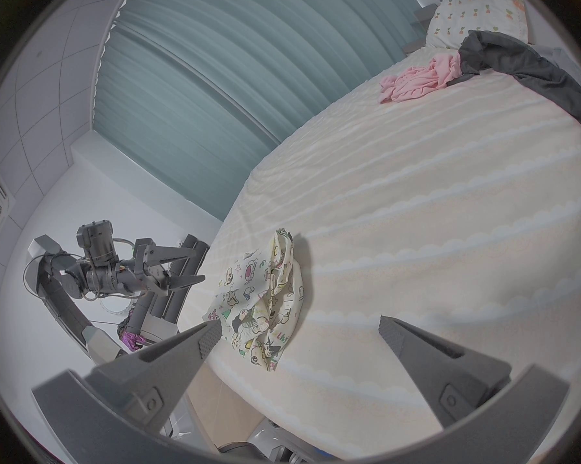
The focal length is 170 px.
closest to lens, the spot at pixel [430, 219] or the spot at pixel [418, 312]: spot at pixel [418, 312]
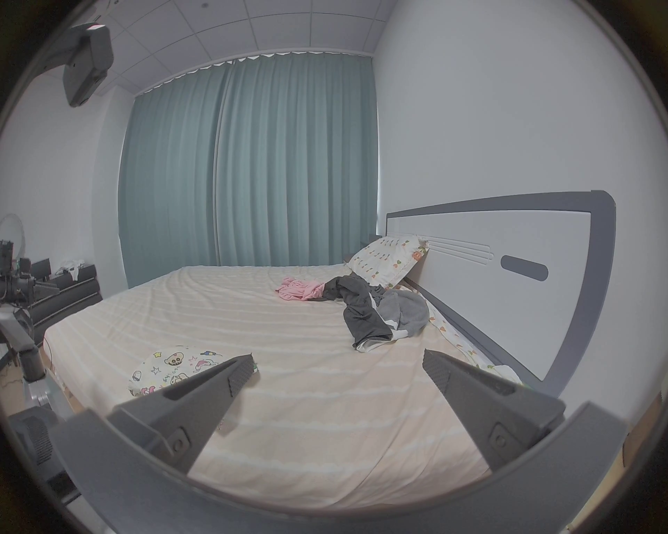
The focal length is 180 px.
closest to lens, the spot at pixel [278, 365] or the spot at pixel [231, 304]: spot at pixel [278, 365]
